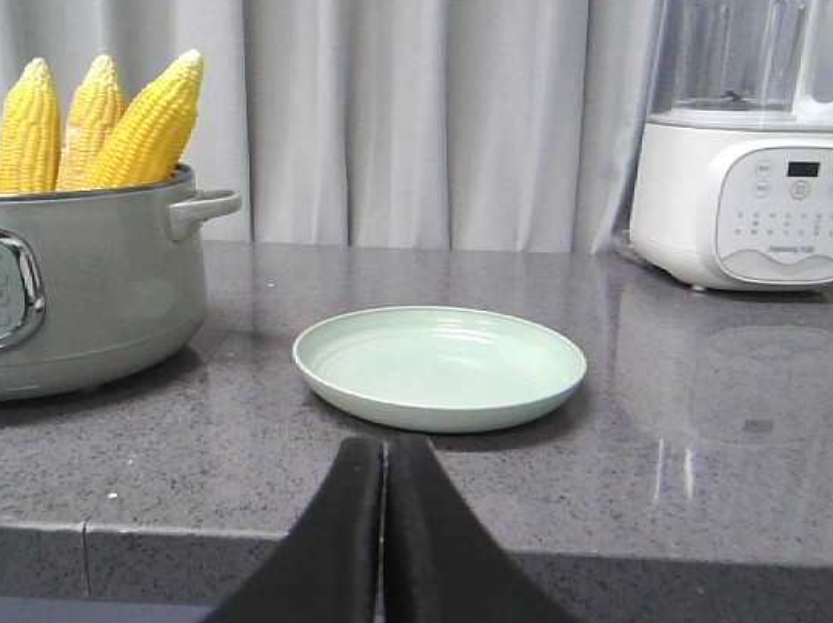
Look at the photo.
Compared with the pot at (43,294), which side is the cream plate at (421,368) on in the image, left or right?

Right.

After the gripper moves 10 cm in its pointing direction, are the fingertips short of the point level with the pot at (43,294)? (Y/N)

Y.

